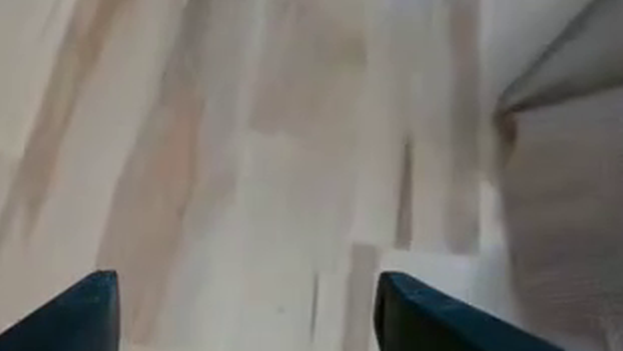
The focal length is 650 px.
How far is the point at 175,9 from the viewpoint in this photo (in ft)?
0.935

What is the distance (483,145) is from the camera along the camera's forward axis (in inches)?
9.93

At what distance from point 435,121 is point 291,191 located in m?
0.061

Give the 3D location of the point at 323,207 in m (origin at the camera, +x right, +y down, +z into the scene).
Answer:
(0.003, 0.012, 0.240)

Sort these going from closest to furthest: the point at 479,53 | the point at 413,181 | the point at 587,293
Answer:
the point at 587,293, the point at 413,181, the point at 479,53

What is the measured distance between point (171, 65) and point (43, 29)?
6.7 cm

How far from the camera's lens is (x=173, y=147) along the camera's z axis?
0.252 metres

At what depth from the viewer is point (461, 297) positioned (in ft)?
0.739

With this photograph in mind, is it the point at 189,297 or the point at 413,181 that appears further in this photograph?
the point at 413,181

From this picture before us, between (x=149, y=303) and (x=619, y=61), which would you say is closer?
(x=149, y=303)

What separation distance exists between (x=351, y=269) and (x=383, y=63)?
8.9cm

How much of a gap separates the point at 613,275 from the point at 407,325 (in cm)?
15.0

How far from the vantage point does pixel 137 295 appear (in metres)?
0.223

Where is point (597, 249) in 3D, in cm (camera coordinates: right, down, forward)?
(9.0, 2.4, 22.8)

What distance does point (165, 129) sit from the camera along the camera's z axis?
25.5 centimetres

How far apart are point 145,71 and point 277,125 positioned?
63 millimetres

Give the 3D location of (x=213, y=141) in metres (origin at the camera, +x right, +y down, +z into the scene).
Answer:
(-0.039, -0.013, 0.253)

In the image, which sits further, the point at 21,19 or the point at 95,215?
the point at 21,19

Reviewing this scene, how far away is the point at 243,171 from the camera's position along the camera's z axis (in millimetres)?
247

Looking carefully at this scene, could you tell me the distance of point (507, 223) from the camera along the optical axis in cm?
23.7

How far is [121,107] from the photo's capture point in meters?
0.261

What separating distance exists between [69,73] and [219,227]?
10.1cm

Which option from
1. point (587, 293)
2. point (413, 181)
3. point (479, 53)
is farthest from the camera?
point (479, 53)
